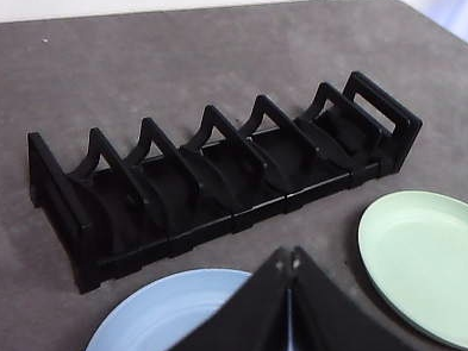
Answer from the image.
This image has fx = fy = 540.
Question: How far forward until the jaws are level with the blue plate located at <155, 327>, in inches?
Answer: 9.3 inches

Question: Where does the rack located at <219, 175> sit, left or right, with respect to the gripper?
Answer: left

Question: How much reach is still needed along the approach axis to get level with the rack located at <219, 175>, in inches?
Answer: 15.3 inches

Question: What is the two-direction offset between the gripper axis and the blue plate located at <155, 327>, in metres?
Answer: left by 0.104 metres; down by 0.202 metres

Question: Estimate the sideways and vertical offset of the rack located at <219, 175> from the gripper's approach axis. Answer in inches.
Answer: left by 2.7 inches; down by 5.4 inches

